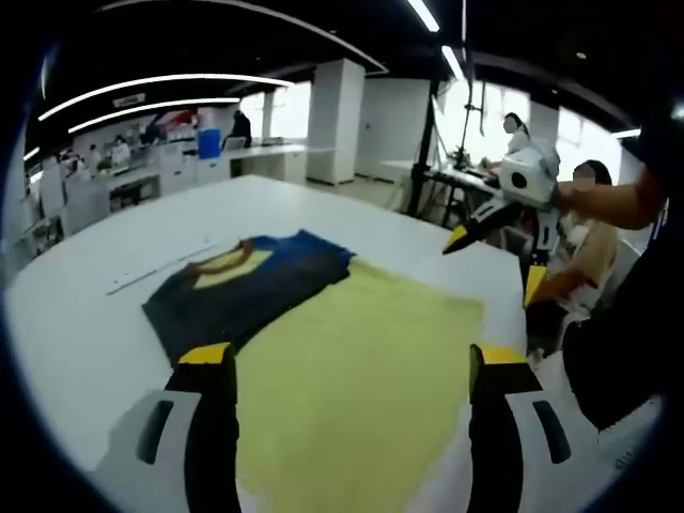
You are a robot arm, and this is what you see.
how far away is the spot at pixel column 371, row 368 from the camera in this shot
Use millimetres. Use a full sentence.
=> As far as I can tell, the spot at pixel column 371, row 368 is 217 mm from the camera.
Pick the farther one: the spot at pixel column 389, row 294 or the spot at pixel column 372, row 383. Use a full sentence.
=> Comparing the spot at pixel column 389, row 294 with the spot at pixel column 372, row 383, the object at greater depth is the spot at pixel column 389, row 294.
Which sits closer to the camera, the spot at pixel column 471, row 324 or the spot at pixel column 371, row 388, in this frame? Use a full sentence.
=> In the comparison between the spot at pixel column 471, row 324 and the spot at pixel column 371, row 388, the closer to the camera is the spot at pixel column 371, row 388.
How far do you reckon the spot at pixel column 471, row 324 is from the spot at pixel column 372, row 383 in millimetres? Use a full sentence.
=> The Euclidean distance from the spot at pixel column 471, row 324 to the spot at pixel column 372, row 383 measures 174 mm.
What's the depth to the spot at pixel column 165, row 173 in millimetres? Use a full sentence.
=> The distance between the lens and the spot at pixel column 165, row 173 is 1498 mm.
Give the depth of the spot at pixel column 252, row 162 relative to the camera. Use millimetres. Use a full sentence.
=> In this image, the depth of the spot at pixel column 252, row 162 is roughly 2960 mm.
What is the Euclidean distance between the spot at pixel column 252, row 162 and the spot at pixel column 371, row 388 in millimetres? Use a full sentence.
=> The distance from the spot at pixel column 252, row 162 to the spot at pixel column 371, row 388 is 3456 mm.
